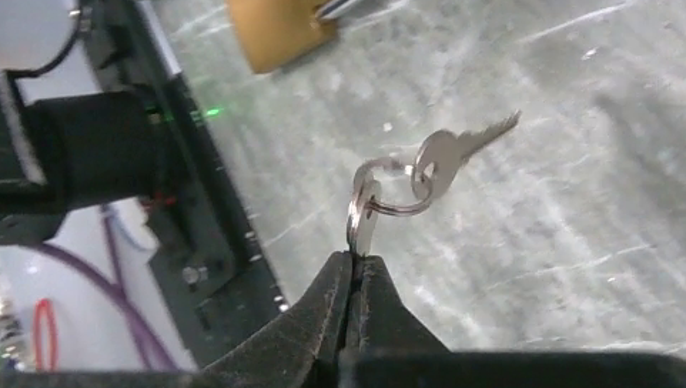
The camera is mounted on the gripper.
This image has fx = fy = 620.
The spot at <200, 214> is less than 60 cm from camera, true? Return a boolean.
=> true
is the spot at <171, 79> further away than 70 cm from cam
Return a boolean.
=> false
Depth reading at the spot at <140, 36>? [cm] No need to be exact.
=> 37 cm
